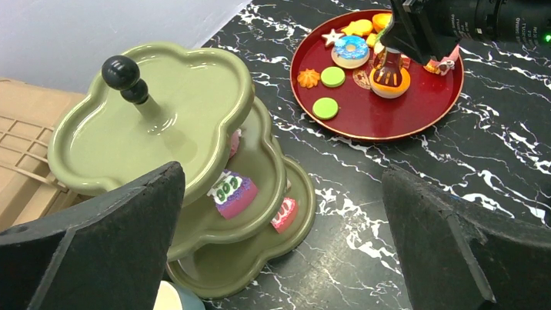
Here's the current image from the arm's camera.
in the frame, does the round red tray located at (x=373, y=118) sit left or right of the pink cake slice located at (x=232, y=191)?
right

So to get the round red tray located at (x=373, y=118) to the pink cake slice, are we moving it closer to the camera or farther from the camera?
closer

